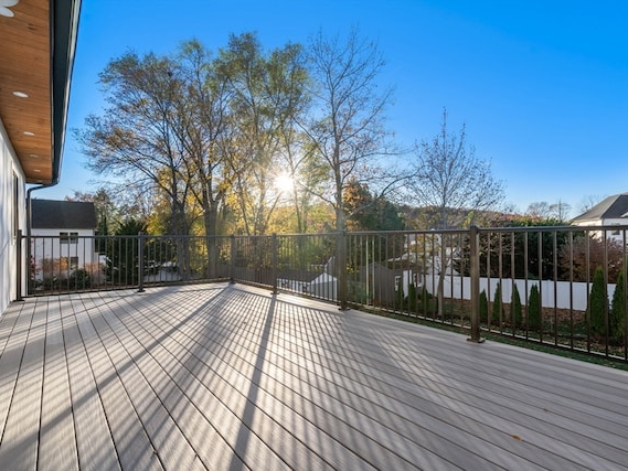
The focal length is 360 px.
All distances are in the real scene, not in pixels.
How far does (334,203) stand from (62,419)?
39.1 feet

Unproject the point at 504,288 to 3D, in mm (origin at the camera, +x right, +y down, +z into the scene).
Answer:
(5607, 1550, 10338)

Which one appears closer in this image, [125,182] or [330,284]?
[330,284]

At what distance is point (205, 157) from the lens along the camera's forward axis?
14131mm

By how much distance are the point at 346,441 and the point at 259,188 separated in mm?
12774

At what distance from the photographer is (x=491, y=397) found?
1816 mm

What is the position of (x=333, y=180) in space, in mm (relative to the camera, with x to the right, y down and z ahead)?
(741, -2044, 13202)

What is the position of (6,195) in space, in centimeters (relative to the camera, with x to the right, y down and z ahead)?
(-377, -49, 450)

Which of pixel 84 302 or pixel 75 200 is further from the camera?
pixel 75 200

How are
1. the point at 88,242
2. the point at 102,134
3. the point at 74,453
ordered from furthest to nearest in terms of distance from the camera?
the point at 88,242
the point at 102,134
the point at 74,453

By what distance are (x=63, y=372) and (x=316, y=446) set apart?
6.12 ft

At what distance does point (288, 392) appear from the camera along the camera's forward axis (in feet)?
6.41

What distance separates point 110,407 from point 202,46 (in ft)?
46.9

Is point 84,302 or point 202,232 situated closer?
point 84,302

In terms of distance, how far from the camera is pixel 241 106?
43.7ft

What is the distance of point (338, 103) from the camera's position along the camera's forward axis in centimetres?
1249

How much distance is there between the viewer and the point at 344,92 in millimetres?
12401

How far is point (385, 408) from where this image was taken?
5.62 feet

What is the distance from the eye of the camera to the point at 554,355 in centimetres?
250

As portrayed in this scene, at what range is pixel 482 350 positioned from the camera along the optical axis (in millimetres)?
2620

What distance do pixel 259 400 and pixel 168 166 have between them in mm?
13874

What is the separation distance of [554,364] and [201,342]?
2578 mm

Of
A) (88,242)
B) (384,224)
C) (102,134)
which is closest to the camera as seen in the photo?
(102,134)
